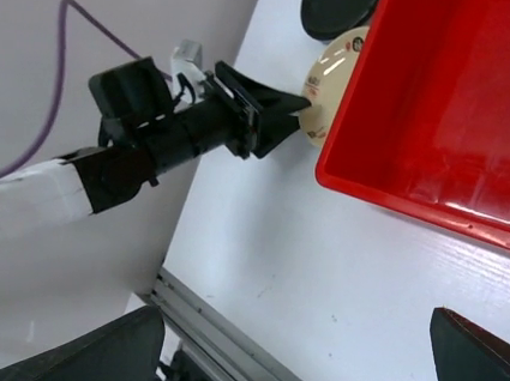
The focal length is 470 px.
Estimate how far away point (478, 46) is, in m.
0.461
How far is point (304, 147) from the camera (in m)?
0.613
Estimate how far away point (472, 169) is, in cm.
44.0
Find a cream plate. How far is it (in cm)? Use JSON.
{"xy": [328, 79], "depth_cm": 59.8}
